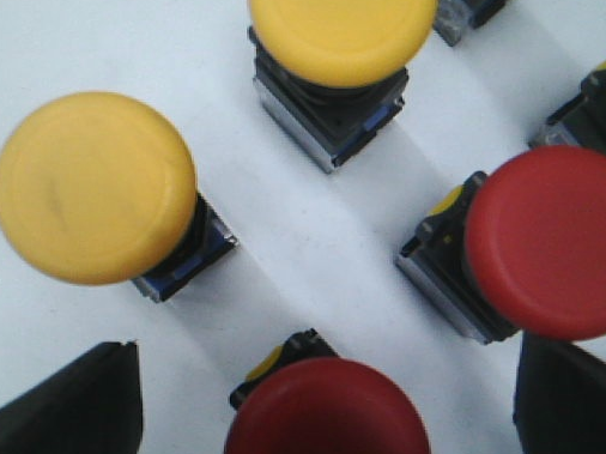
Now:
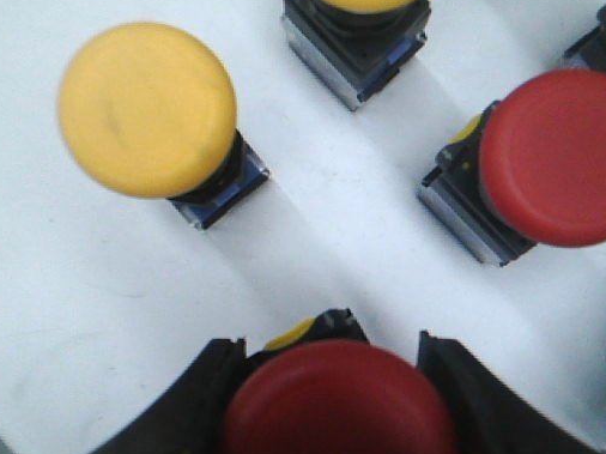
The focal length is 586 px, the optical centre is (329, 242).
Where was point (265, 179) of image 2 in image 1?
[231, 246]
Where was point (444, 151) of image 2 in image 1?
[425, 223]
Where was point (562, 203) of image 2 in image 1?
[553, 295]
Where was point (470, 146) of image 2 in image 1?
[451, 218]
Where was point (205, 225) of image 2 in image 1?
[163, 297]
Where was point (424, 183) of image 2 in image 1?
[403, 253]
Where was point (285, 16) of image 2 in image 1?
[257, 77]
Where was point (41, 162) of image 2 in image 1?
out of view
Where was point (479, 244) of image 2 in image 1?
[462, 320]
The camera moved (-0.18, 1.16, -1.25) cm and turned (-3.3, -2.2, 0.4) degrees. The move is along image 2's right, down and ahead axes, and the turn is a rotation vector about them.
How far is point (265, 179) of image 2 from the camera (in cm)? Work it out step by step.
Same point in image 1: (231, 246)
Lens distortion: small
Without the rotation = (231, 246) rotated by (3.3, 2.2, -0.4) degrees = (254, 213)
Parallax in y = 213 − 179 = 34 px
Pixels from centre = 213 − 242 = -29 px
Depth = (focal length × move down − pixels from centre × move ahead) / parallax = (586 × 1.16 − (-29) × (-1.25)) / 34 = (679.76 − 36.25) / 34 = 643.51 / 34 = 18.9 cm
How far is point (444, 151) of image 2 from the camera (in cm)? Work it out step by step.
Same point in image 1: (425, 223)
Lens distortion: small
Without the rotation = (425, 223) rotated by (3.3, 2.2, -0.4) degrees = (448, 188)
Parallax in y = 188 − 151 = 37 px
Pixels from centre = 188 − 242 = -54 px
Depth = (focal length × move down − pixels from centre × move ahead) / parallax = (586 × 1.16 − (-54) × (-1.25)) / 37 = (679.76 − 67.5) / 37 = 612.26 / 37 = 16.5 cm
